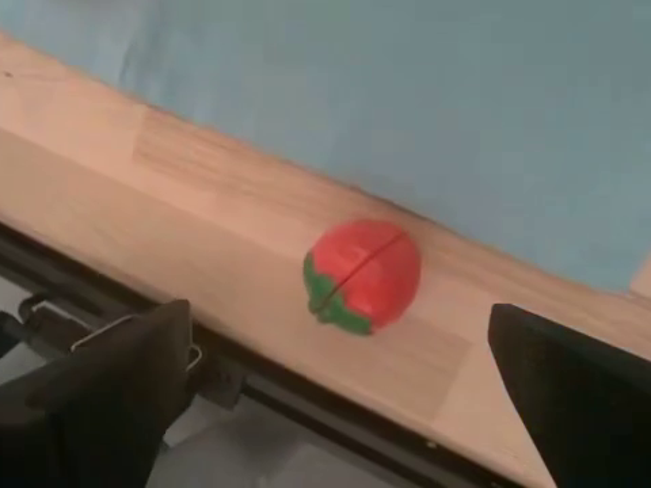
Next, the distance between the point at (8, 38) and the red toy strawberry at (364, 275).
Answer: 0.222 m
Next, the distance between the point at (621, 213) and the point at (327, 21).
Answer: 0.138 m
Next, the distance between the point at (354, 41) and the point at (197, 113).
Answer: 0.077 m
Next, the distance between the point at (471, 205) and the point at (594, 414).
Answer: 0.114 m
closer to camera: the point at (327, 21) or the red toy strawberry at (364, 275)?
Answer: the red toy strawberry at (364, 275)
Which is further into the scene, the point at (471, 205) or the point at (594, 414)?
Answer: the point at (471, 205)
Looking at this photo, what's the depth of the point at (621, 213)?
Answer: 0.168 m
